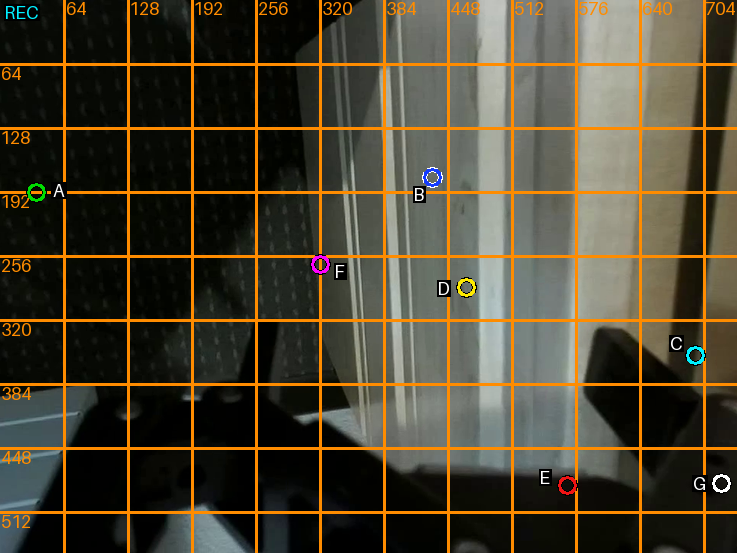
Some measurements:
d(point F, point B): 48.5 cm
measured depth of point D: 24.9 cm
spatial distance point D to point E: 15.6 cm
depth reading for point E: 9.6 cm
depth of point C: 16.0 cm
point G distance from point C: 7.8 cm
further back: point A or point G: point A
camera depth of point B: 27.4 cm
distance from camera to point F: 74.8 cm
